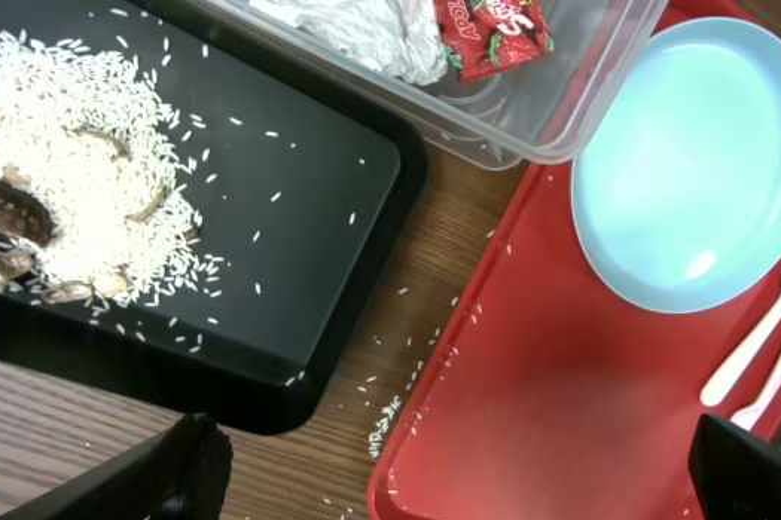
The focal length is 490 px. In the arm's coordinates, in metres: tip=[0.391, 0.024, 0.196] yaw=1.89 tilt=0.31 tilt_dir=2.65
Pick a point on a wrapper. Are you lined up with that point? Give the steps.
Wrapper: pixel (490, 30)
Spot straight below the gripper: (383, 251)
Gap right in the image ≈ 0.051 m
Gap up in the image ≈ 0.110 m
Image right, in the arm's axes = (cos(yaw), sin(yaw)) = (cos(1.89), sin(1.89)) = (-0.314, 0.949)
Image up, in the arm's axes = (-sin(yaw), cos(yaw)) = (-0.949, -0.314)
Move = gap right × image right + gap up × image up = 0.051 × (-0.314, 0.949) + 0.110 × (-0.949, -0.314) = (-0.120, 0.014) m
New position = tip + move = (0.391, 0.024) + (-0.120, 0.014) = (0.271, 0.038) m
Distance to move = √((-0.120)² + 0.014²) = 0.121 m
Lined up (within 0.02 m)? 0.121 ≥ 0.02, so no
